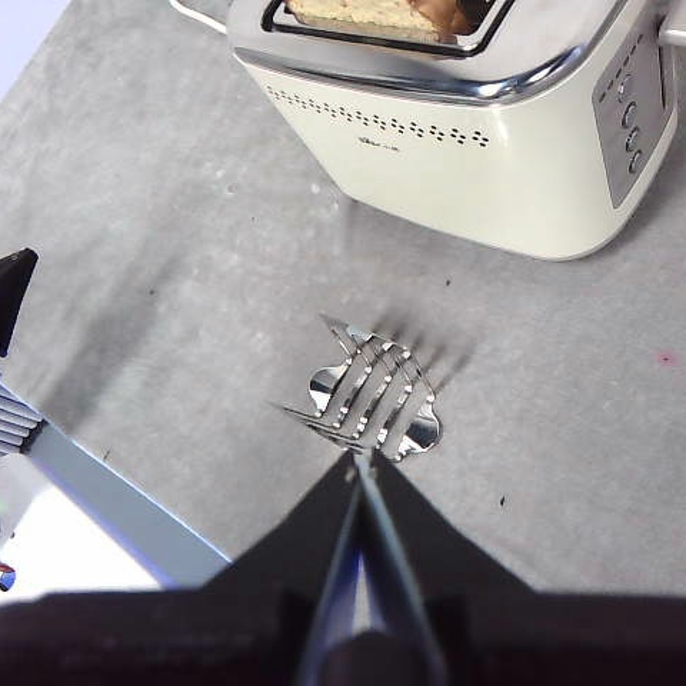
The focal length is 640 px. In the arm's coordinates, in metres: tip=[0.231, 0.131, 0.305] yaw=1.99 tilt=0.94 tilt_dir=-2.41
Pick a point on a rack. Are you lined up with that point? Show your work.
Rack: at (373, 392)
Where the gripper would land if lowered vertically: (558, 631)
Error right in the image ≈ -0.108 m
Error up in the image ≈ 0.160 m
Image right, in the arm's axes = (cos(yaw), sin(yaw)) = (cos(1.99), sin(1.99)) = (-0.407, 0.913)
Image up, in the arm's axes = (-sin(yaw), cos(yaw)) = (-0.913, -0.407)
Move = error right × image right + error up × image up = -0.108 × (-0.407, 0.913) + 0.160 × (-0.913, -0.407) = (-0.102, -0.164) m
New position = tip + move = (0.231, 0.131) + (-0.102, -0.164) = (0.129, -0.033) m
Length of the move = √((-0.102)² + (-0.164)²) = 0.193 m
Lined up (within 0.02 m)? 0.193 ≥ 0.02, so no
